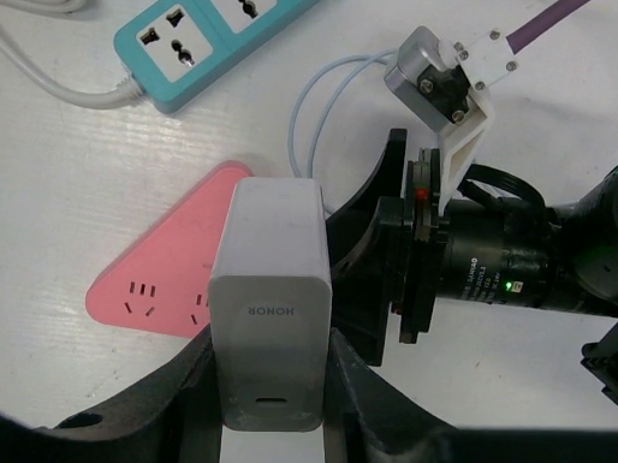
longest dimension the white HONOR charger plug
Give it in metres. 0.077 m
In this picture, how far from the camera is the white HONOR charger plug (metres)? 0.108 m
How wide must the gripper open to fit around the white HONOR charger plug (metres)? 0.029 m
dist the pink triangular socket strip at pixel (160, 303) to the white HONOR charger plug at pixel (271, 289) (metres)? 0.214 m
